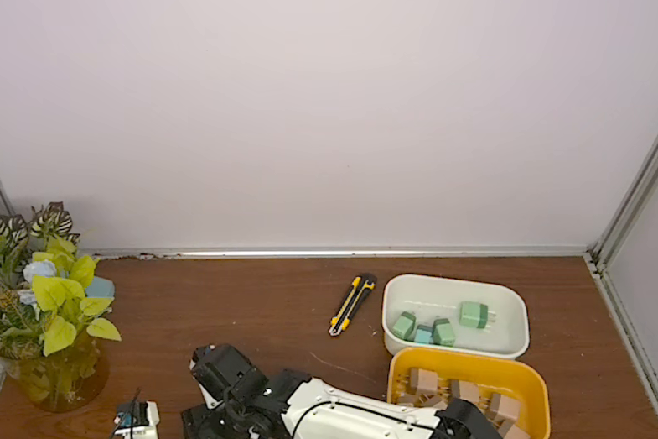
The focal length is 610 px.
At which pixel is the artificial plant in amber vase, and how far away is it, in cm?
(40, 301), 81.9 cm
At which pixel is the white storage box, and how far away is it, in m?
(447, 314), 1.111 m
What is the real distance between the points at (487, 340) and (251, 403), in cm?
54.9
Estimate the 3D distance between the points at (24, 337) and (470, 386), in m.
0.703
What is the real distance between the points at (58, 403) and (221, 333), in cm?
30.1
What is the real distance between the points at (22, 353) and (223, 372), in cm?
30.2
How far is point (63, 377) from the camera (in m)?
0.995
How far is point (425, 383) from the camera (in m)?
1.005
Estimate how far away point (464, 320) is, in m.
1.105
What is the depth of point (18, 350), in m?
0.842
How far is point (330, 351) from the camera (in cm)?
108.7
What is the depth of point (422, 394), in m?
1.004
